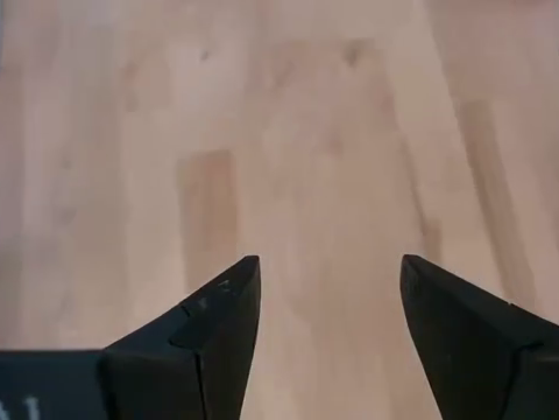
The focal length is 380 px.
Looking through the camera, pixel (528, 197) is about 27 centimetres away.
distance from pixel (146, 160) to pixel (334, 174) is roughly 16 centimetres
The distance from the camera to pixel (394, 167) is 29 centimetres.
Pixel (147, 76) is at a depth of 34 centimetres.
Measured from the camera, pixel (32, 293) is 31 centimetres away.
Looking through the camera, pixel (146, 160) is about 32 centimetres away.
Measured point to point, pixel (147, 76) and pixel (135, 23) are 6 centimetres apart.
